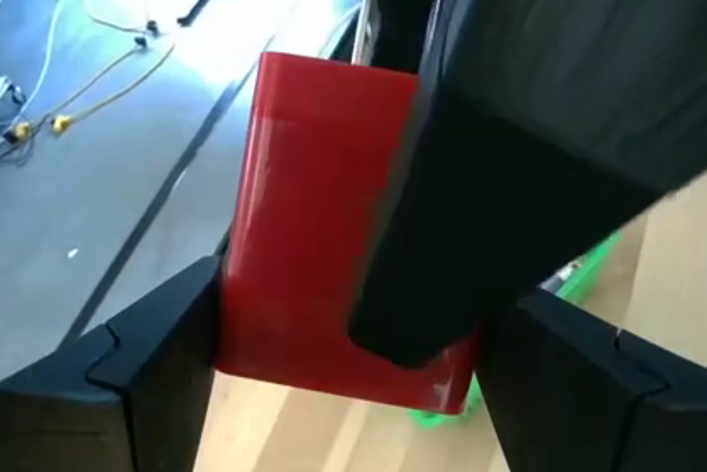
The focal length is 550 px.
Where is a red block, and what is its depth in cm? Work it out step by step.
Pixel: (330, 105)
Edges: (336, 393), (390, 71)
Size in pixels = √((390 - 336)² + (393 - 71)²) = 326 px
Actual size ≈ 5.5 cm
Distance = focal length × actual size / size in pixels = 550 × 5.5 / 326 = 9.3 cm
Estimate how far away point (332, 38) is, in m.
2.19
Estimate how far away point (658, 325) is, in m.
0.31
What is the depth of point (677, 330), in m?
0.30
